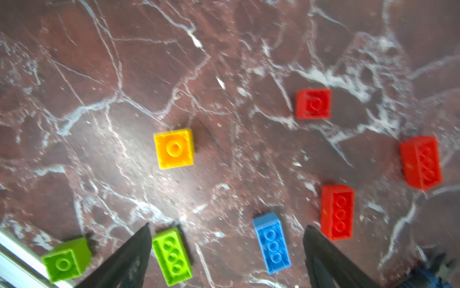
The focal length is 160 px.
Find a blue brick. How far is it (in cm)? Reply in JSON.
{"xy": [271, 243], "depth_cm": 20.8}
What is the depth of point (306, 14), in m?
0.20
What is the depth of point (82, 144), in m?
0.19
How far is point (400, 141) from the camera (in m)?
0.24
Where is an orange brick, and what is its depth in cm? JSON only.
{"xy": [174, 148], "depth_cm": 16.1}
